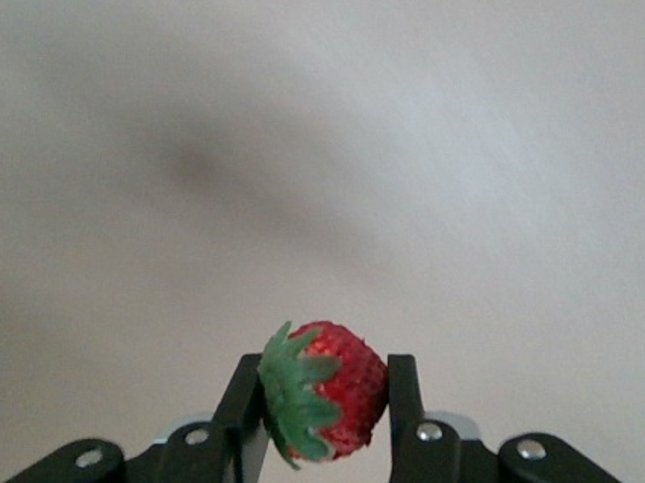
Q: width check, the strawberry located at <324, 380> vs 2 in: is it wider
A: No
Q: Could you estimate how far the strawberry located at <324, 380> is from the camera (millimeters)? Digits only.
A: 133
